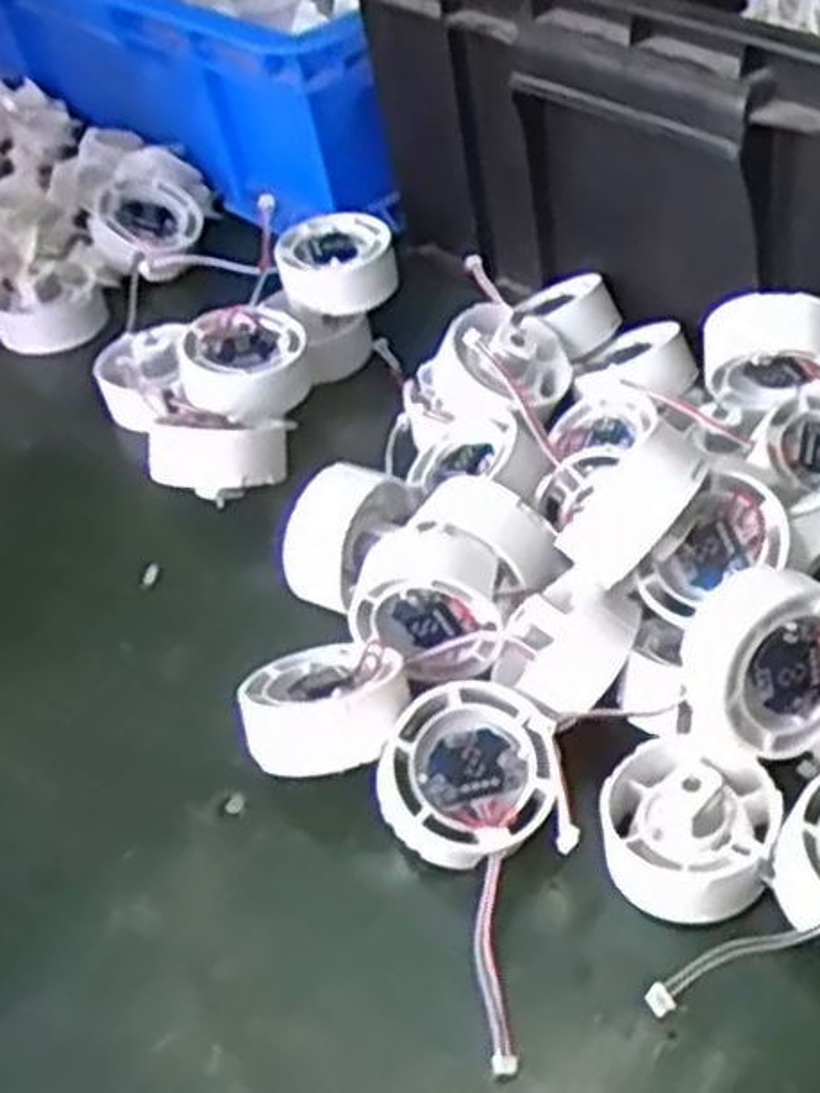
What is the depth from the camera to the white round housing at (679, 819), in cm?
38.0
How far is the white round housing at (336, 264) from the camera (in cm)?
58.4
